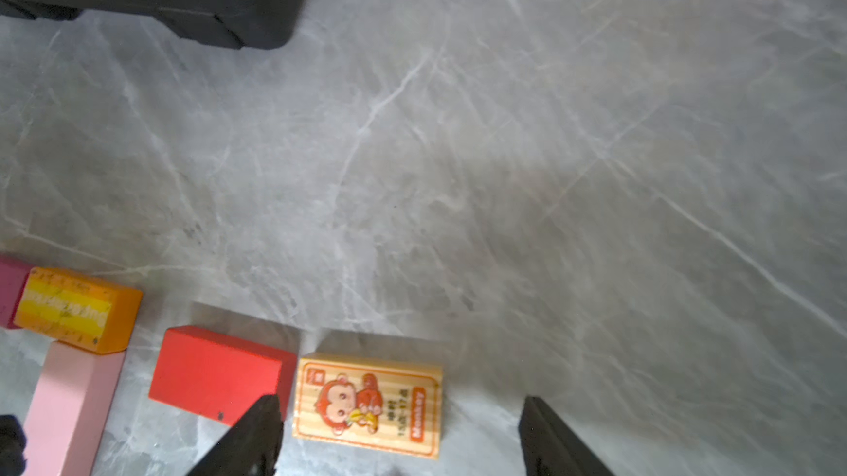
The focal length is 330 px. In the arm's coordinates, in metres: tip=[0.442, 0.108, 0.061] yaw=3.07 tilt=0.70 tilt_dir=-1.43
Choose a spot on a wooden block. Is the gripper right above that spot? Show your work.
Wooden block: pixel (363, 402)
Where the gripper would land: (418, 388)
Error right in the picture ≈ -0.022 m
Error up in the picture ≈ -0.007 m
Picture right, in the arm's axes = (cos(yaw), sin(yaw)) = (cos(3.07), sin(3.07)) = (-0.997, 0.072)
Picture up, in the arm's axes = (-sin(yaw), cos(yaw)) = (-0.072, -0.997)
Move = error right × picture right + error up × picture up = -0.022 × (-0.997, 0.072) + (-0.007) × (-0.072, -0.997) = (0.022, 0.005) m
New position = tip + move = (0.442, 0.108) + (0.022, 0.005) = (0.464, 0.113) m
Length of the move = √(0.022² + 0.005²) = 0.023 m
Lined up (within 0.02 m)? 0.023 ≥ 0.02, so no
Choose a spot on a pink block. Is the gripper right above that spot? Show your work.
Pink block: pixel (75, 390)
Where the gripper would land: (418, 388)
Error right in the picture ≈ -0.161 m
Error up in the picture ≈ -0.008 m
Picture right, in the arm's axes = (cos(yaw), sin(yaw)) = (cos(3.07), sin(3.07)) = (-0.997, 0.072)
Picture up, in the arm's axes = (-sin(yaw), cos(yaw)) = (-0.072, -0.997)
Move = error right × picture right + error up × picture up = -0.161 × (-0.997, 0.072) + (-0.008) × (-0.072, -0.997) = (0.161, -0.004) m
New position = tip + move = (0.442, 0.108) + (0.161, -0.004) = (0.603, 0.104) m
Length of the move = √(0.161² + (-0.004)²) = 0.161 m
Lined up (within 0.02 m)? 0.161 ≥ 0.02, so no
